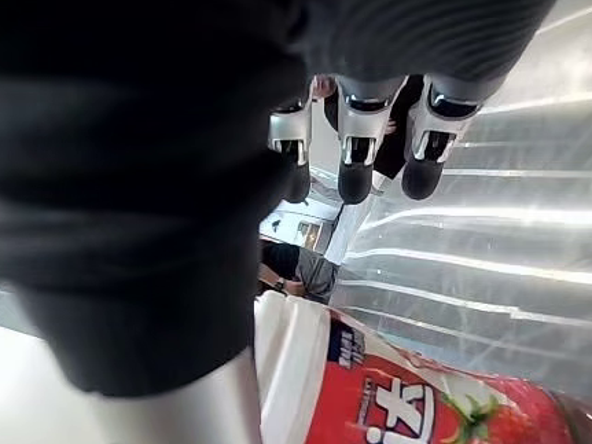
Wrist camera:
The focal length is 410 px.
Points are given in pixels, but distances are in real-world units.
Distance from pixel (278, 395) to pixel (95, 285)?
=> 0.076 metres
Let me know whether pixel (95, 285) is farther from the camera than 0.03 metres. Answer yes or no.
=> yes
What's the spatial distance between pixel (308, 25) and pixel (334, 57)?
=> 0.026 metres
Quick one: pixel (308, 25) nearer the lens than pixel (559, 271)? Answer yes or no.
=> yes
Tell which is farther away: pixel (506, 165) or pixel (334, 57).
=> pixel (506, 165)
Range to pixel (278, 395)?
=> 0.116 metres
